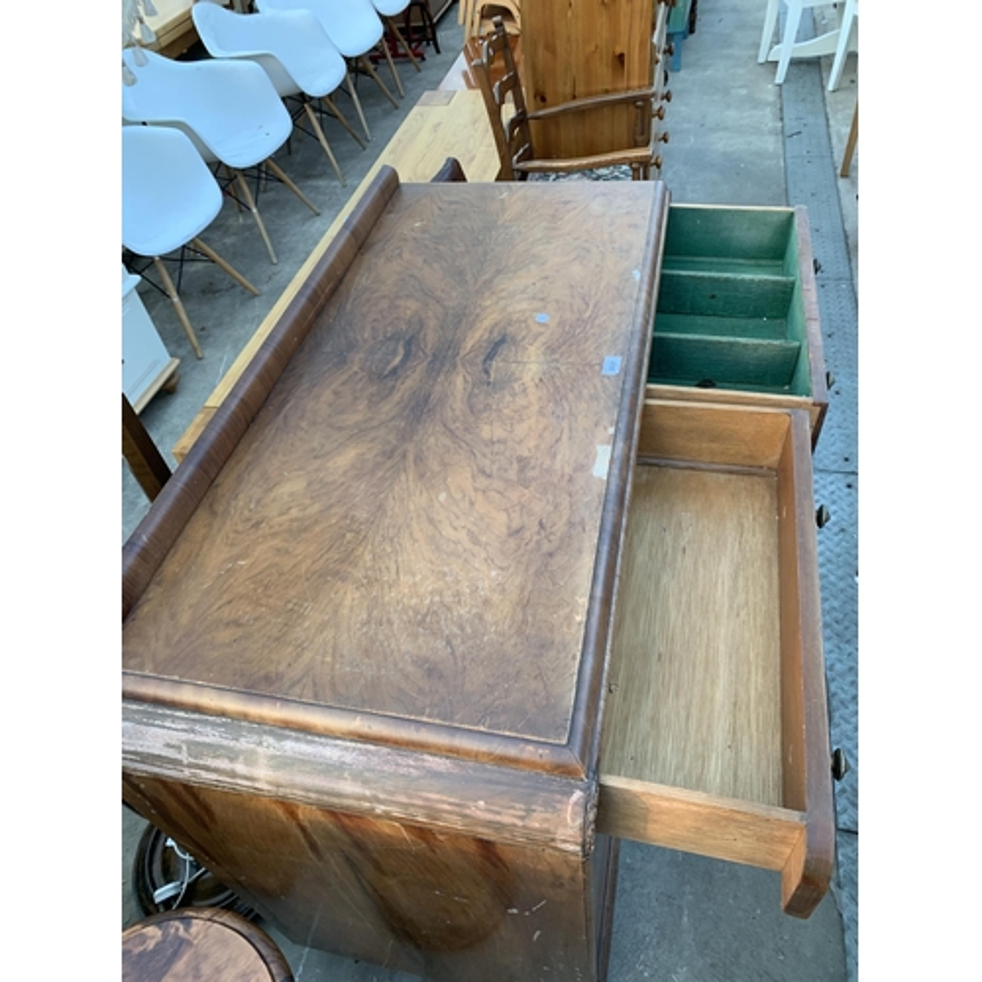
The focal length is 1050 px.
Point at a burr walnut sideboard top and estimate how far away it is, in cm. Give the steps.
Pixel: (417, 482)
Opposite edges: (275, 723), (594, 187)
Apparent size = sqrt((594 - 275)^2 + (723 - 187)^2) = 624 px
Actual size ≈ 87.0 cm
Distance from the camera = focal length * actual size / apparent size = 1050 * 87.0 / 624 = 146.4 cm
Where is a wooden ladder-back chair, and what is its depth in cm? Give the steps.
Pixel: (521, 118)
Opposite edges: (472, 71), (651, 160)
Apparent size = sqrt((651 - 472)^2 + (160 - 71)^2) = 200 px
Actual size ≈ 51.6 cm
Distance from the camera = focal length * actual size / apparent size = 1050 * 51.6 / 200 = 270.9 cm
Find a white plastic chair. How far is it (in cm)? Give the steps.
Pixel: (169, 205)
Opposite edges: (148, 126), (201, 356)
Apparent size = sqrt((201 - 148)^2 + (356 - 126)^2) = 236 px
Actual size ≈ 67.2 cm
Distance from the camera = focal length * actual size / apparent size = 1050 * 67.2 / 236 = 299.0 cm
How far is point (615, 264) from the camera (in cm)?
176.6
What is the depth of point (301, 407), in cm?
160.4
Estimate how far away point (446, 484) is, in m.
1.476
